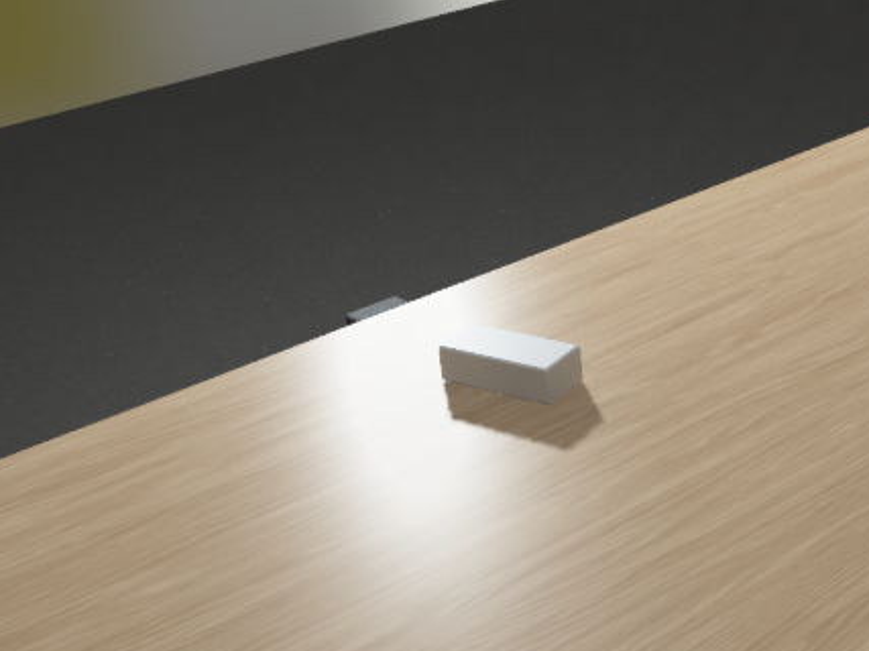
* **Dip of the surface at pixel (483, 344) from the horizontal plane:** 2 deg
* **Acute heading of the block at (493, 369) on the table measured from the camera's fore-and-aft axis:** 49 deg
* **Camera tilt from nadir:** 66 deg
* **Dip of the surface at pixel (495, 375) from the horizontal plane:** 90 deg
